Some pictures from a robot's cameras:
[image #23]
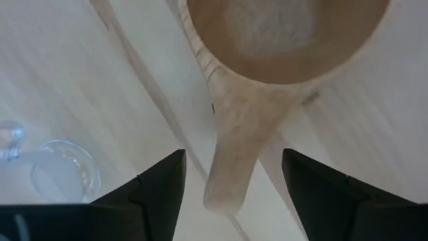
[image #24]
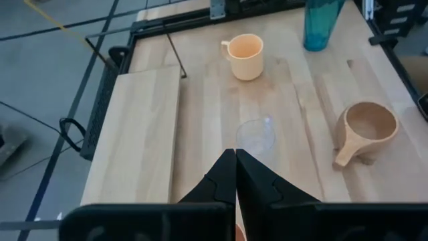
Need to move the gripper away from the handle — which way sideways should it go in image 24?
Left
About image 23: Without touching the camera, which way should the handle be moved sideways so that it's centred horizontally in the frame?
Right
